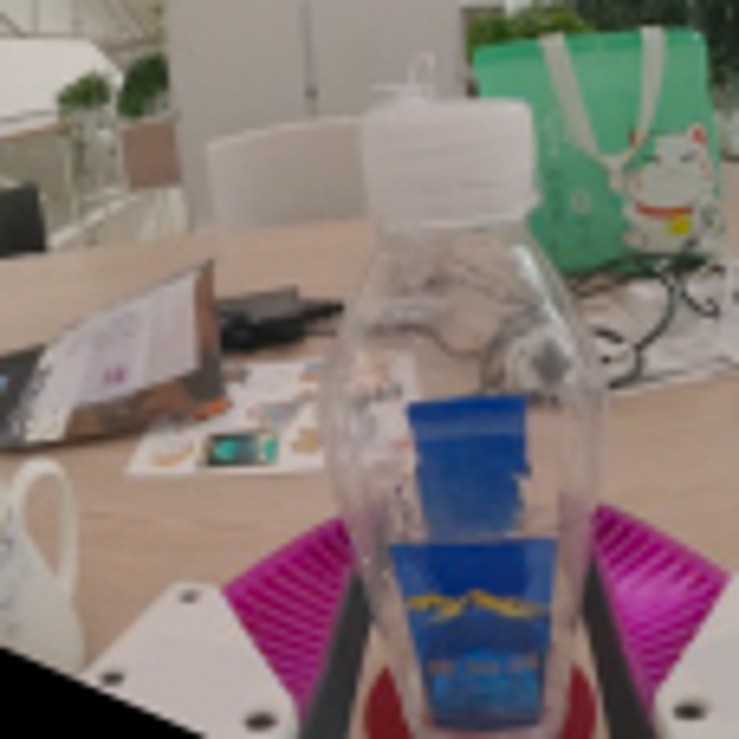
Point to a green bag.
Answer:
x=593, y=126
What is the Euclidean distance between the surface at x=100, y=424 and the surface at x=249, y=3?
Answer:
approximately 2.83 metres
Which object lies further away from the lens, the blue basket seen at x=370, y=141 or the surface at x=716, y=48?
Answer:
I'd need a view that shows the blue basket, and this one doesn't.
